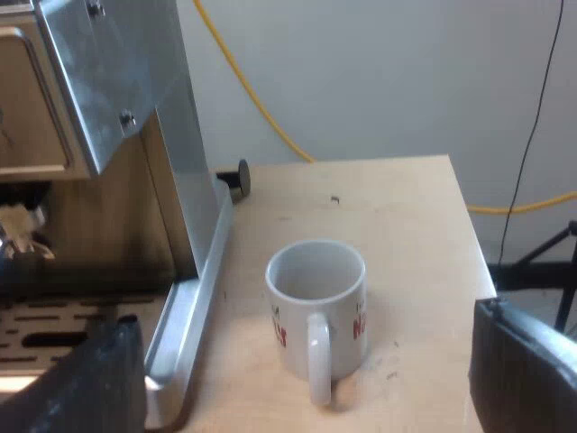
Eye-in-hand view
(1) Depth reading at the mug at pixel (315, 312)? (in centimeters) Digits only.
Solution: 41.4
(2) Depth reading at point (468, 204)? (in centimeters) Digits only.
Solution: 133.8
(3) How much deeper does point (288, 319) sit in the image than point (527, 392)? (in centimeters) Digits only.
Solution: 34.1
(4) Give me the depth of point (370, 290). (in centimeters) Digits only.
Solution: 55.3
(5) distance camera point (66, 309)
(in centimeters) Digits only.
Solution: 49.2
